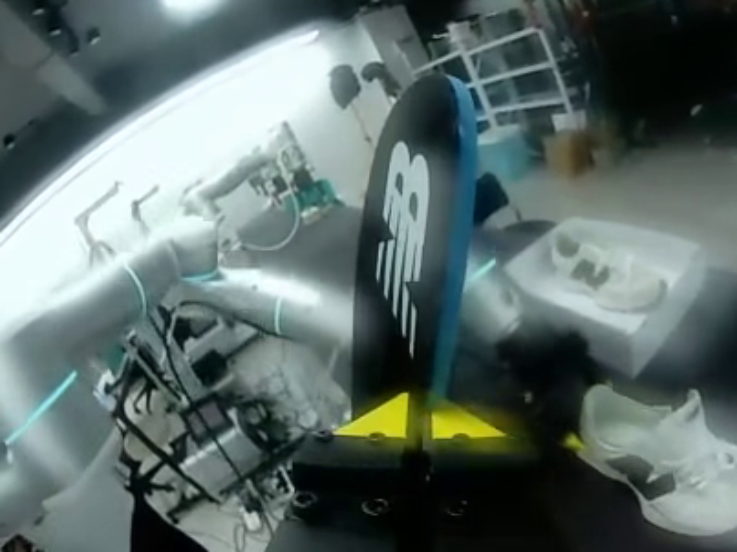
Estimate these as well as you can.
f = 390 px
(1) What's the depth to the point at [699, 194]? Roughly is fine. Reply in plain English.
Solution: The distance between the lens and the point at [699, 194] is 188 cm.
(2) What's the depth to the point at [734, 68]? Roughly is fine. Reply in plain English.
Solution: The distance between the lens and the point at [734, 68] is 219 cm.
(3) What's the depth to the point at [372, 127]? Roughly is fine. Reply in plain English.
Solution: The distance between the lens and the point at [372, 127] is 468 cm.
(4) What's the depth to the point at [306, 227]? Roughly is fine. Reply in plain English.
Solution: The distance between the lens and the point at [306, 227] is 254 cm.
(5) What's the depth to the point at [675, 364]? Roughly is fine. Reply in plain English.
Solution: The distance between the lens and the point at [675, 364] is 47 cm.
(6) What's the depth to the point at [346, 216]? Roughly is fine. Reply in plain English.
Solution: The distance between the lens and the point at [346, 216] is 230 cm.
